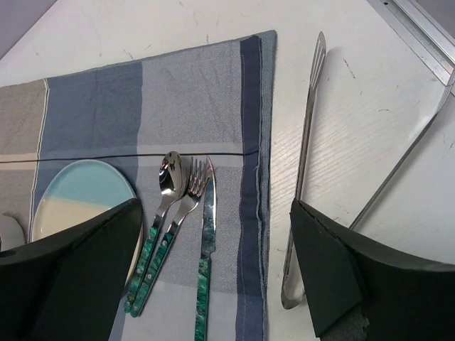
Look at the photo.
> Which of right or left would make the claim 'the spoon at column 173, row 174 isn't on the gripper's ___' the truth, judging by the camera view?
right
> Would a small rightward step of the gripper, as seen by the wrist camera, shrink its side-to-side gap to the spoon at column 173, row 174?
no
